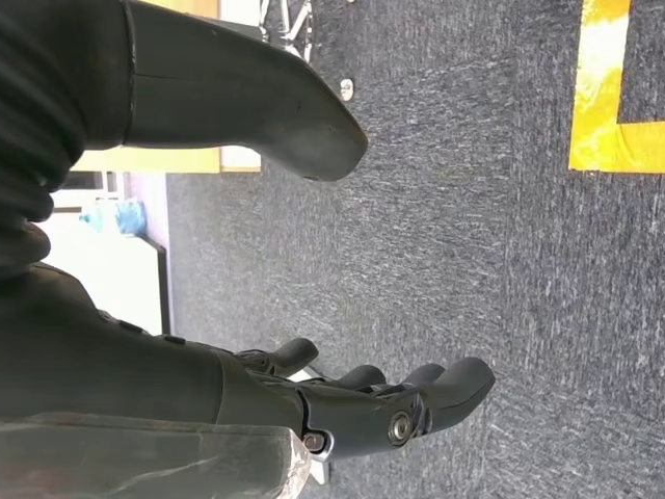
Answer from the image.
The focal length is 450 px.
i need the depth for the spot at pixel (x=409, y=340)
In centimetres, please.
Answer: 86.9 centimetres.
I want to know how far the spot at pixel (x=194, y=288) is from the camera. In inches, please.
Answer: 83.0 inches.
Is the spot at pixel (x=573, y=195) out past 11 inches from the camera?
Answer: Yes.
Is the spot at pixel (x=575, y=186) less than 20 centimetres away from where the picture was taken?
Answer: No.
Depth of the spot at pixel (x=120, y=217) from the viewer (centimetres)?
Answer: 297.2 centimetres.
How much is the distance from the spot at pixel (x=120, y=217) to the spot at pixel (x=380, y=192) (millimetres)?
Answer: 2538 millimetres.
